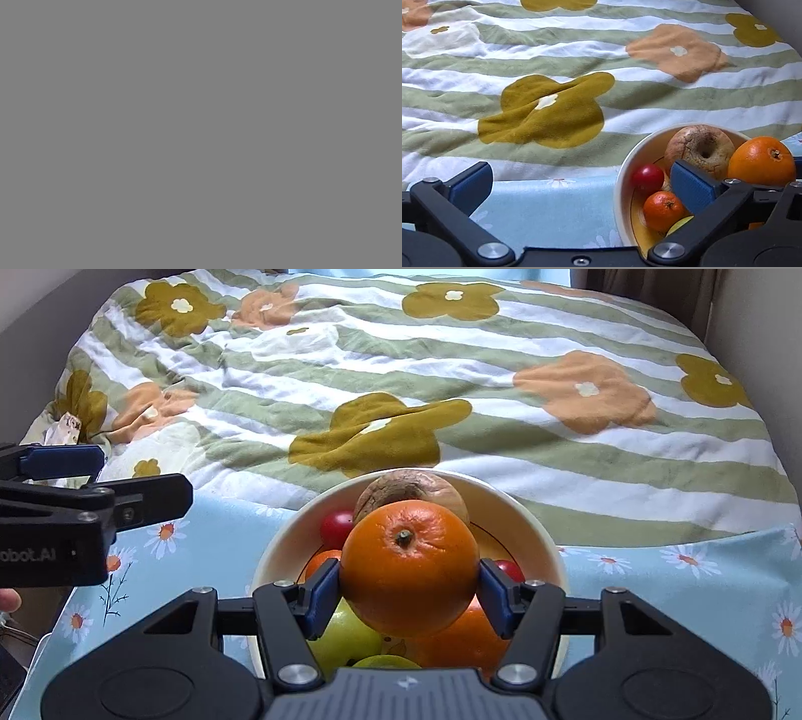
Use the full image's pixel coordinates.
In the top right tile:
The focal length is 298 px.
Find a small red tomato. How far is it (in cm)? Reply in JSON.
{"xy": [648, 174], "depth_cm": 27.2}
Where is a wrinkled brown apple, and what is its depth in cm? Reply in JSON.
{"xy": [700, 150], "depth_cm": 25.4}
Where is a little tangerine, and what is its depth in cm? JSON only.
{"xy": [664, 210], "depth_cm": 24.1}
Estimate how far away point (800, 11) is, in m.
0.887
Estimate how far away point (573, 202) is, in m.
0.280
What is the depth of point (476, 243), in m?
0.063
